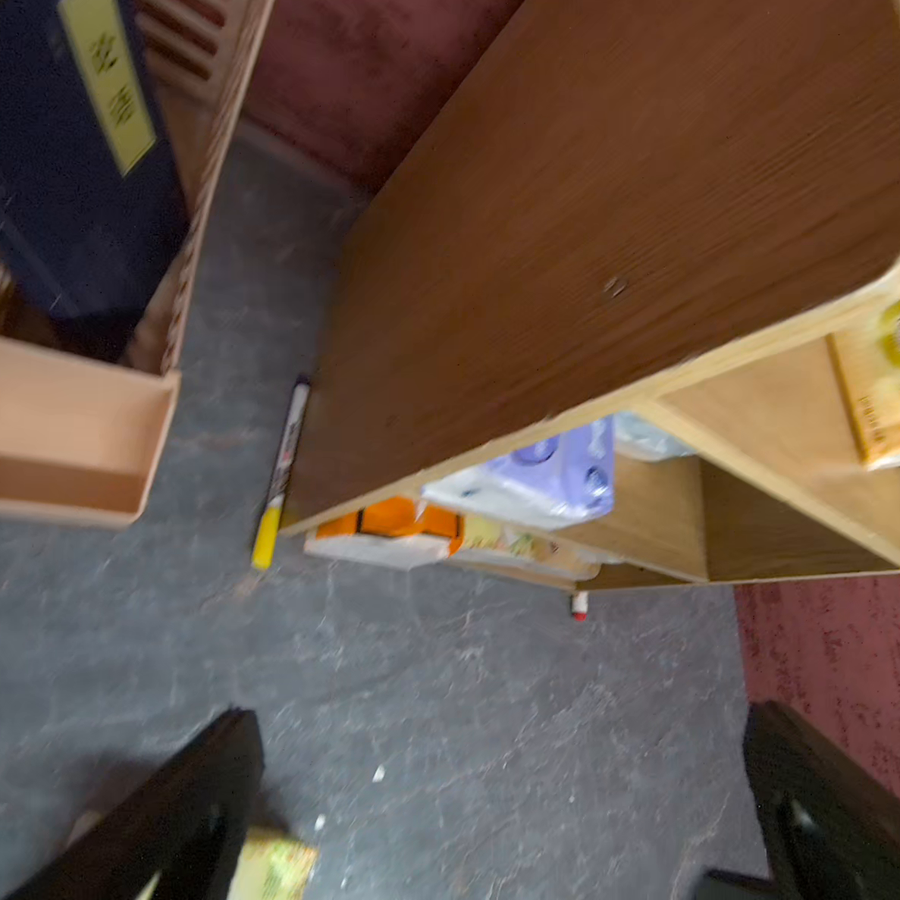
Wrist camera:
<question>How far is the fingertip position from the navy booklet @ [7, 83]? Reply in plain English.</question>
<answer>The Euclidean distance from the gripper fingertips to the navy booklet @ [7, 83] is 31.0cm.</answer>
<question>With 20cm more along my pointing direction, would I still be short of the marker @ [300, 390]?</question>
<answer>Yep.</answer>
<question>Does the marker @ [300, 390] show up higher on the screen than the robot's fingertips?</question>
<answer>Yep.</answer>
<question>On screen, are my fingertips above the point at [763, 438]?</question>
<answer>Nope.</answer>
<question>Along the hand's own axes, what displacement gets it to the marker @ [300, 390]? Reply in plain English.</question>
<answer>The fingertips will meet the marker @ [300, 390] after a gripper-frame move of 16.4cm left, 6.3cm down and 32.3cm forward.</answer>
